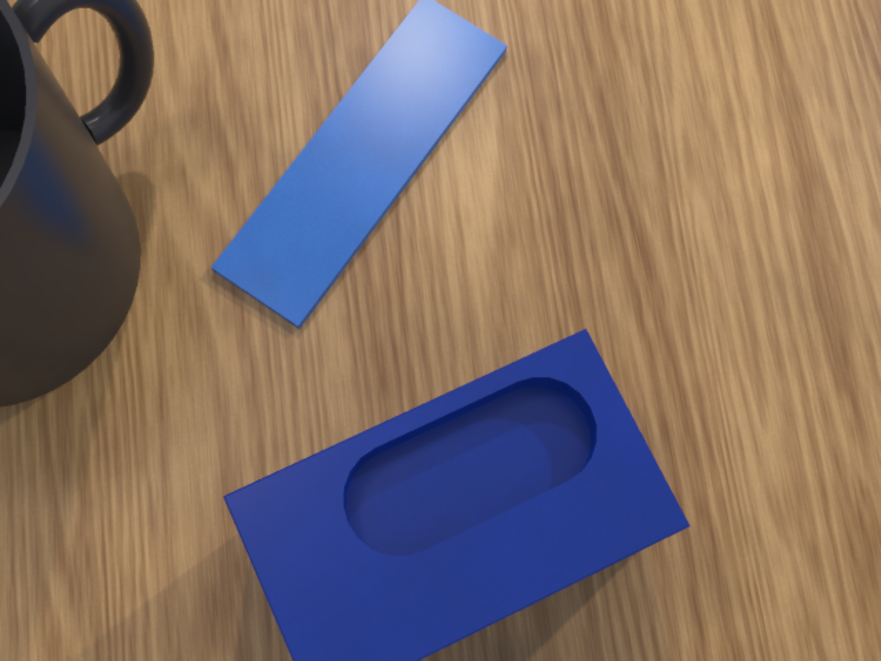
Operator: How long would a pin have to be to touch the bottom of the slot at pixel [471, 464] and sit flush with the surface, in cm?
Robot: 1.1
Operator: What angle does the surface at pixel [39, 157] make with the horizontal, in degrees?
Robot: 90
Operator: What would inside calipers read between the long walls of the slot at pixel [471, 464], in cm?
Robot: 2.8
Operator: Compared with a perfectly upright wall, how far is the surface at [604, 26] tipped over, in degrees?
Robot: 90
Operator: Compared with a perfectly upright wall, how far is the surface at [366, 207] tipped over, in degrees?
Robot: 90
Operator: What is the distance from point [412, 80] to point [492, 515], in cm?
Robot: 15.5
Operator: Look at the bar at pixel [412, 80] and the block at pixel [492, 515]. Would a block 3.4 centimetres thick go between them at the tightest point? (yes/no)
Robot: yes
